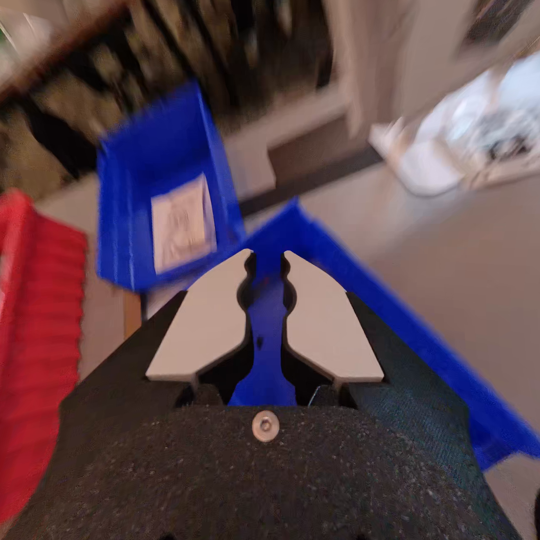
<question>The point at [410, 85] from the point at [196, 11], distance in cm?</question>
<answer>177.6</answer>
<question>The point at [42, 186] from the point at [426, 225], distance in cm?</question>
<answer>297.8</answer>
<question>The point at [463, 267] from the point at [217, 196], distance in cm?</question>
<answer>39.1</answer>
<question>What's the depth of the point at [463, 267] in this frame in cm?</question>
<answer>27.3</answer>
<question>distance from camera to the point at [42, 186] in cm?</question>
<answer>206.9</answer>
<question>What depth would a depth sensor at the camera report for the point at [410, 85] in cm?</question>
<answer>14.5</answer>
